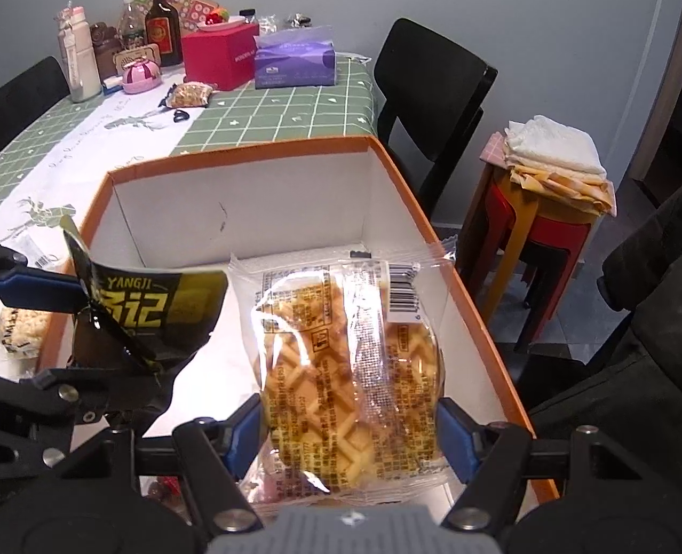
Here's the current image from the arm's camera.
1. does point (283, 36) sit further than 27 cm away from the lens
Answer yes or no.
Yes
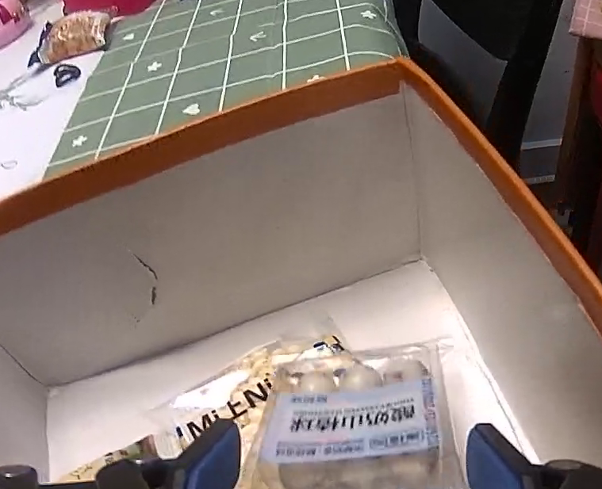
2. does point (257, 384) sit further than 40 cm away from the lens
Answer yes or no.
No
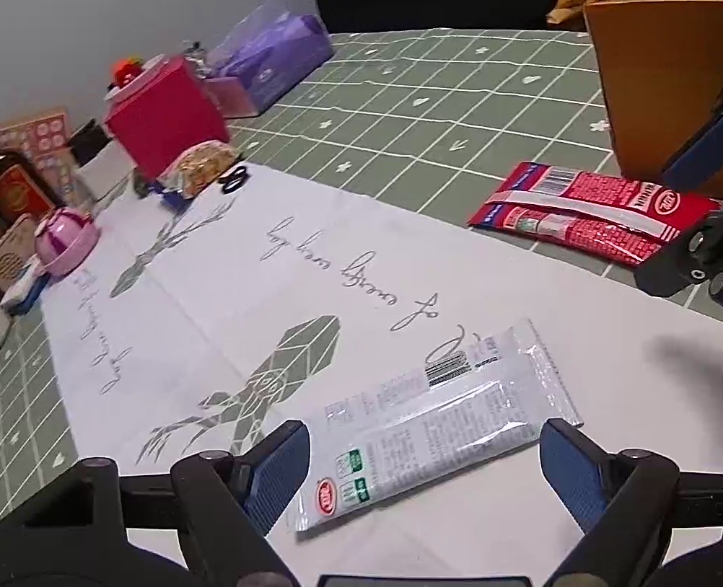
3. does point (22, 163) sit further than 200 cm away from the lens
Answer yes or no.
No
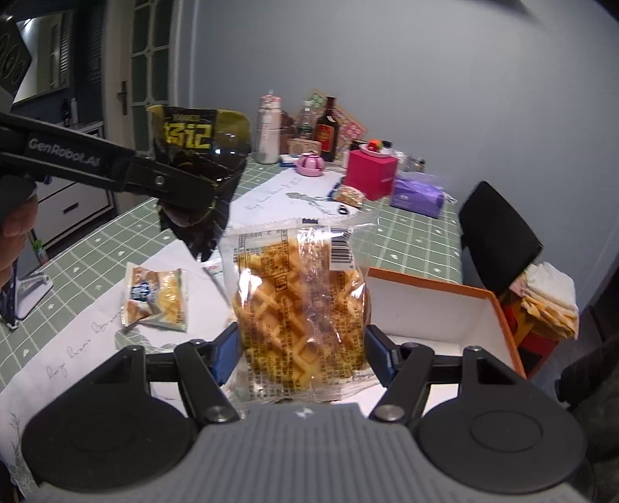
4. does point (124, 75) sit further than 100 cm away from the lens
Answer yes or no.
Yes
